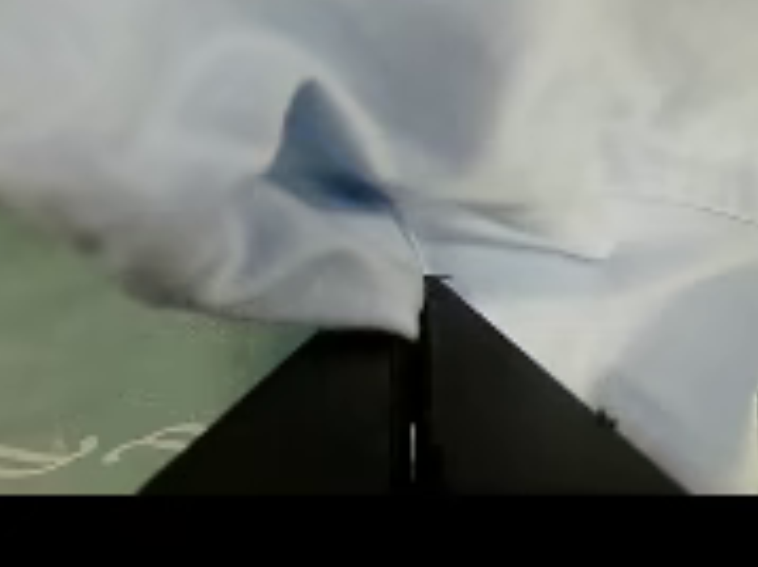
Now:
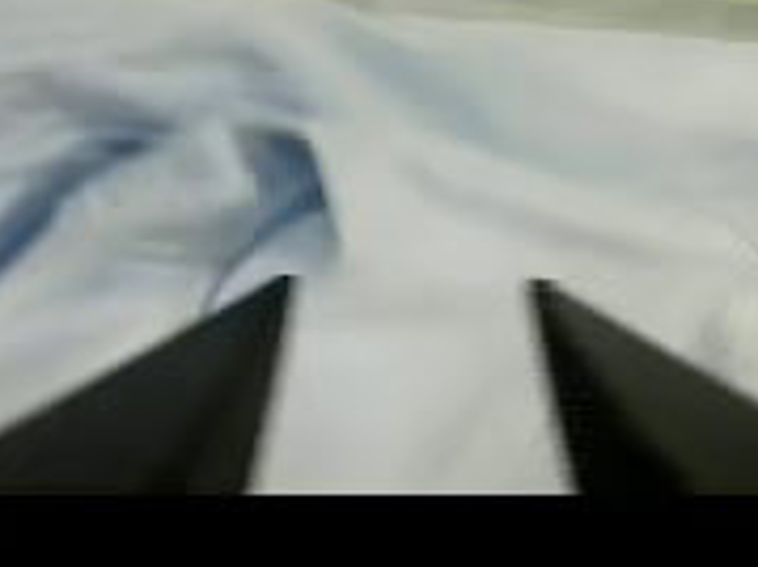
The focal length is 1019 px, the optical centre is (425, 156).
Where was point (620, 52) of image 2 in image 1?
out of view
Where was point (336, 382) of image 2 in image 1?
out of view
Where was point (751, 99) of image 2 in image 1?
out of view
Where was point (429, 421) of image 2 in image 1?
out of view
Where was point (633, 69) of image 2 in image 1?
out of view
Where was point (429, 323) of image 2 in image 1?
out of view
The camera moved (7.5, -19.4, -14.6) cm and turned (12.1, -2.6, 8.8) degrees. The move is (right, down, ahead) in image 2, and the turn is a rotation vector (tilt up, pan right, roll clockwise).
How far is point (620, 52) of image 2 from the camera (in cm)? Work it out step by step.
Match in image 1: out of view, so can't triangulate
Depth by eye: about 28.2 cm
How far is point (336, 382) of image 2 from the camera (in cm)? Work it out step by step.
Match in image 1: out of view, so can't triangulate
Depth by eye: about 27.3 cm
